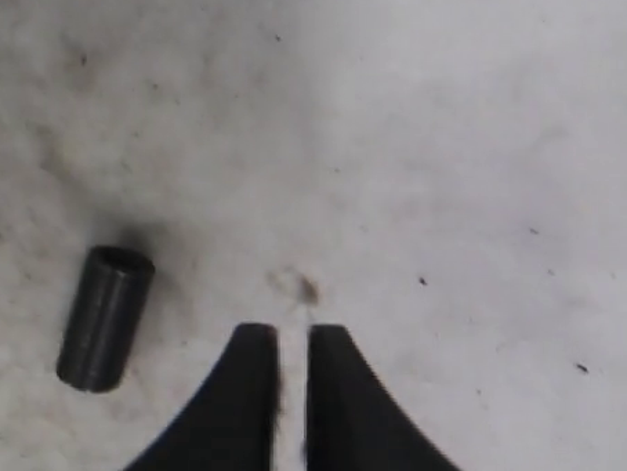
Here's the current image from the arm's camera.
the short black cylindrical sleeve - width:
1.8 cm
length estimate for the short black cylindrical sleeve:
3.8 cm
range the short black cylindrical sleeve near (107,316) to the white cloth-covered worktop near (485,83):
11.4 cm
